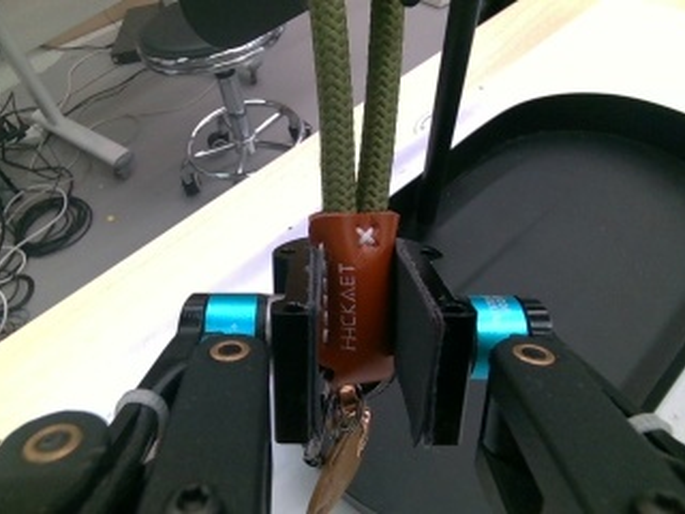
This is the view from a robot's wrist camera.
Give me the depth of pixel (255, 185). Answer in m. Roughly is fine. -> 0.36
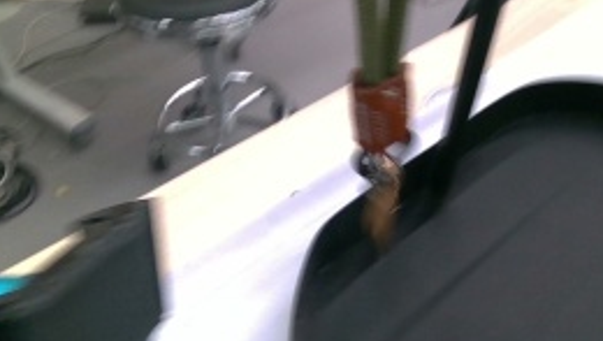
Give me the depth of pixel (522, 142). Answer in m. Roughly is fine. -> 0.32
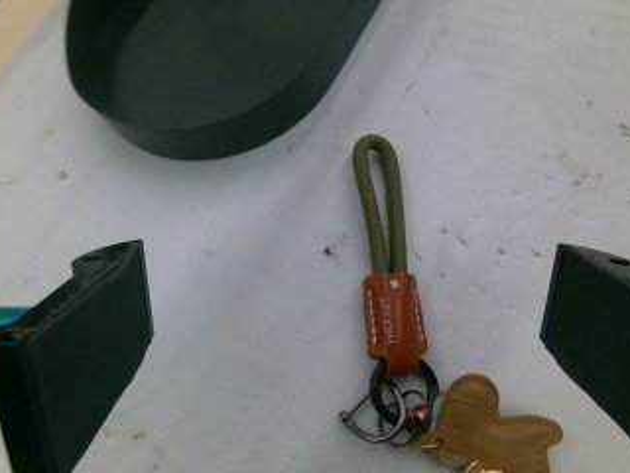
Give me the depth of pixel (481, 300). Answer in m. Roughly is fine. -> 0.18
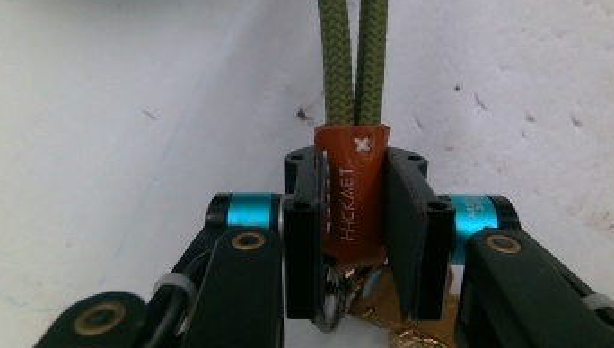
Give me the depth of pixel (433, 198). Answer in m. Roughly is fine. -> 0.08
